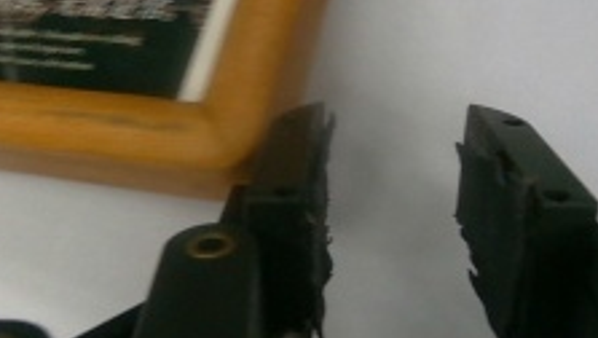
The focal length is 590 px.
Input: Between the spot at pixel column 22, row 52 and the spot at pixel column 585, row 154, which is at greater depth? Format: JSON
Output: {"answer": "spot at pixel column 585, row 154"}
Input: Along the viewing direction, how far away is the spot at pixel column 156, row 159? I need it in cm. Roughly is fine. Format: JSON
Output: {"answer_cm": 12}
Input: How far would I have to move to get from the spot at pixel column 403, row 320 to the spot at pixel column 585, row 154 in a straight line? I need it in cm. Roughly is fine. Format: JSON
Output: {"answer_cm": 7}
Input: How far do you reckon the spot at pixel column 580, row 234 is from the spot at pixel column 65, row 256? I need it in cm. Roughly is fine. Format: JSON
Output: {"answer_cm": 13}
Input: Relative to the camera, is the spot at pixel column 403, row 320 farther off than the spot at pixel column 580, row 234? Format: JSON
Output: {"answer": true}
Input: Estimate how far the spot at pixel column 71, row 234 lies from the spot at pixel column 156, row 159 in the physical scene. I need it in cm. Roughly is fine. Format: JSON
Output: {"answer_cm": 6}
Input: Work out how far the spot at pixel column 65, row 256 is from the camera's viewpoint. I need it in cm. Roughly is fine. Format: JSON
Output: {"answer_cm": 16}
